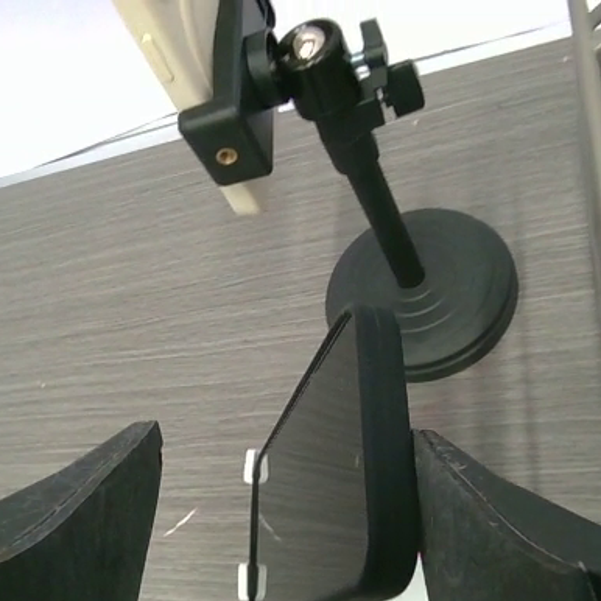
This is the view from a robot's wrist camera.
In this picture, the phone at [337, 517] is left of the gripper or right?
right
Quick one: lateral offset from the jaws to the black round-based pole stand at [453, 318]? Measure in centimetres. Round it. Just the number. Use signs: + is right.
+9
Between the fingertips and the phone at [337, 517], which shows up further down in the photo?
the phone at [337, 517]
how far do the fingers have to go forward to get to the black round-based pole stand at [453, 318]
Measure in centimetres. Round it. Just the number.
15
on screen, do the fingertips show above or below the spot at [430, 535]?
above
